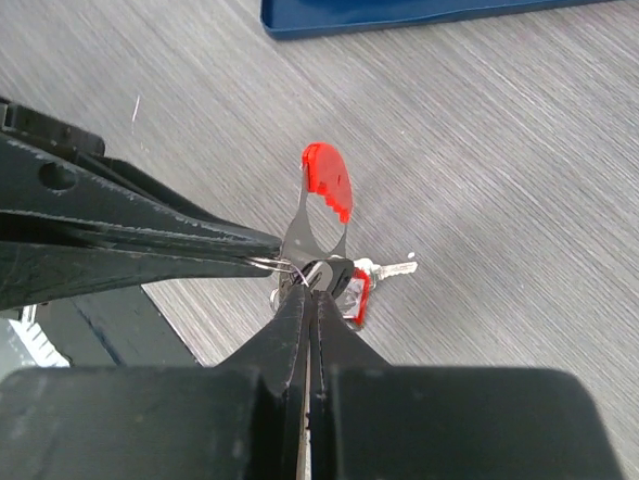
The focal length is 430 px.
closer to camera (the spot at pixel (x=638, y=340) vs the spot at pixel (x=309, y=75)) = The spot at pixel (x=638, y=340).
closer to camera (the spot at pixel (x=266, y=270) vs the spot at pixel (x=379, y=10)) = The spot at pixel (x=266, y=270).
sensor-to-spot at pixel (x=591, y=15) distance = 31 centimetres.
